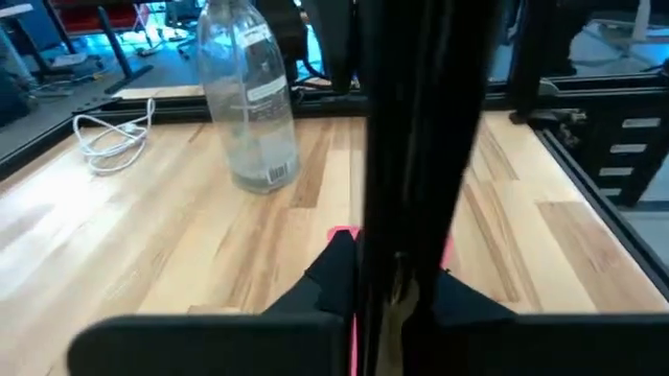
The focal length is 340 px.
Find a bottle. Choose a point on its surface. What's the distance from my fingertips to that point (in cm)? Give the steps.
Where the fingertips would meet: at (368, 250), depth ≈ 11.0 cm
Bottle: at (240, 62), depth ≈ 31.0 cm
Ahead = object depth - fingertip depth = 31.0 - 11.0 = 20.0 cm
Right of the fingertips ≈ -9.8 cm
Down from the fingertips ≈ -13.8 cm
Straight-line distance = √(ahead² + right² + down²) = √(20.0² + (-9.8)² + (-13.8)²) = 26.2 cm
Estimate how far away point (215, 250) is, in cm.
32.3
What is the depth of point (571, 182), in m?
0.36
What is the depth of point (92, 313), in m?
0.28
